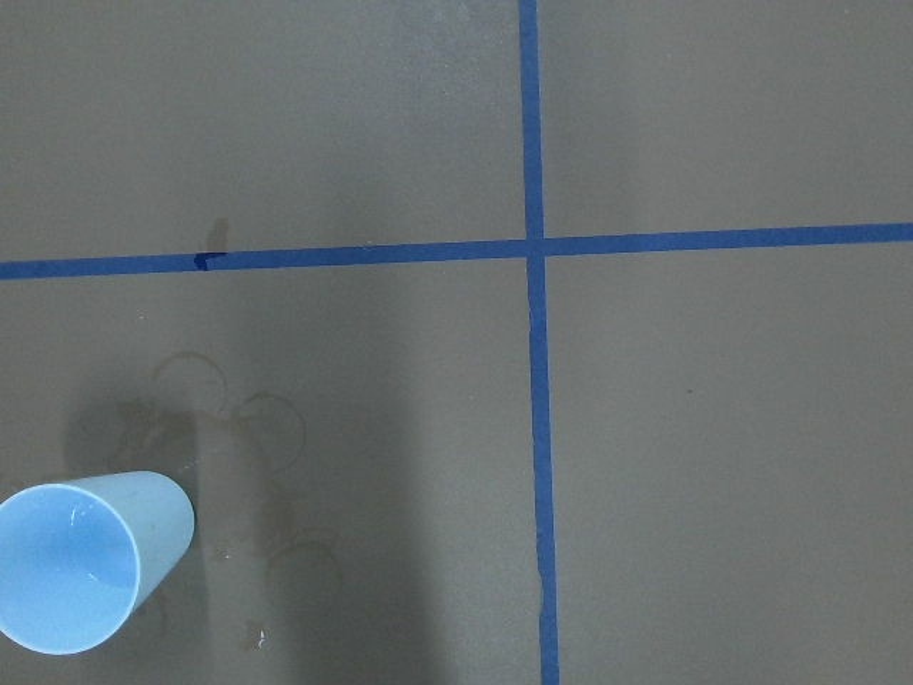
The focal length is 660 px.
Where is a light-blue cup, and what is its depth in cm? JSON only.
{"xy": [90, 545], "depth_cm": 36.0}
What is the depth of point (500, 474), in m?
0.37
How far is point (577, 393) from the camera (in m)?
0.37
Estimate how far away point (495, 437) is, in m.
0.37
